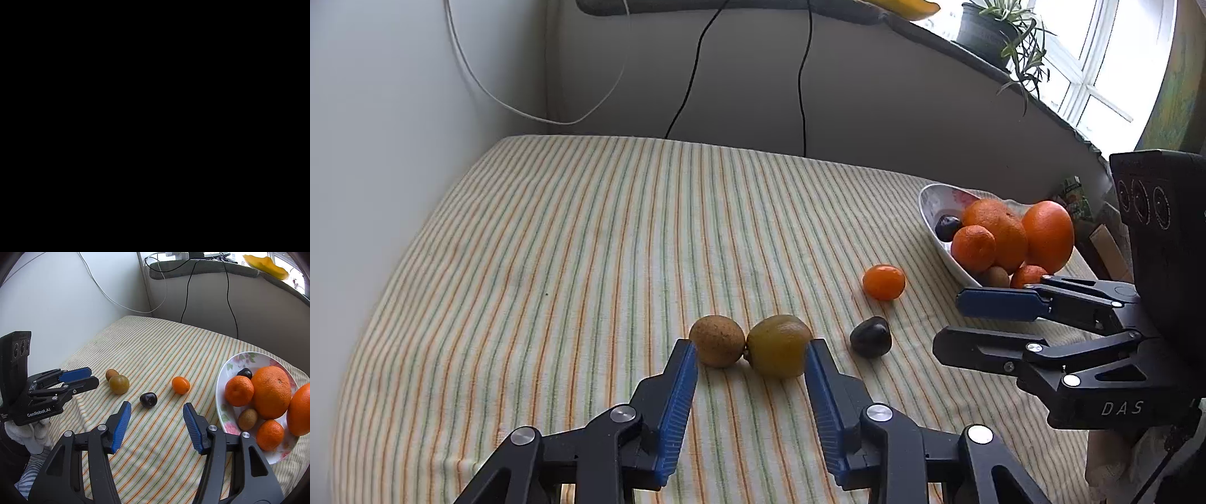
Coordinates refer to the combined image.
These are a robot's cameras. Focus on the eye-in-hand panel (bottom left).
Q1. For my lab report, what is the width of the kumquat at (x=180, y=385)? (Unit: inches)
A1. The kumquat at (x=180, y=385) has a width of 1.0 inches.

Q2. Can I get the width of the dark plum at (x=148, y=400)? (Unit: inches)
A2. The width across the dark plum at (x=148, y=400) works out to 0.9 inches.

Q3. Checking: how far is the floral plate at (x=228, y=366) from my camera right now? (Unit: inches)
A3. The floral plate at (x=228, y=366) is at a depth of 5.9 inches.

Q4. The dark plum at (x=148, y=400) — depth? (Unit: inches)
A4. The z-distance from the camera to the dark plum at (x=148, y=400) is 6.2 inches.

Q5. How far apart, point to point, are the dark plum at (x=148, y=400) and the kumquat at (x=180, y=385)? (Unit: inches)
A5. The kumquat at (x=180, y=385) lies at a distance from the dark plum at (x=148, y=400) of about 1.9 inches.

